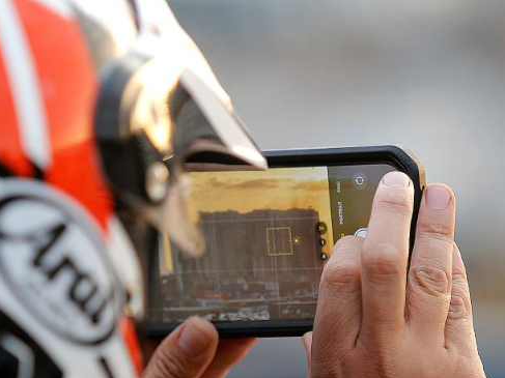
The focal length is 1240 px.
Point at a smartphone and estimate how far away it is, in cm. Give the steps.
Pixel: (272, 238)
Edges: (147, 329), (400, 147)
Apparent span = √((400 - 147)² + (329 - 147)²) = 312 px
Real span ≈ 14.2 cm
Depth = focal length · real span / apparent span = 1240 · 14.2 / 312 = 56.4 cm
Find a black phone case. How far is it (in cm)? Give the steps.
Pixel: (316, 160)
Edges: (221, 336), (385, 145)
Apparent span = √((385 - 221)² + (336 - 145)²) = 252 px
Real span ≈ 11.2 cm
Depth = focal length · real span / apparent span = 1240 · 11.2 / 252 = 55.1 cm
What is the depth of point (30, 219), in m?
0.388
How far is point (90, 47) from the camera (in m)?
0.403
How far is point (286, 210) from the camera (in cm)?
57.1
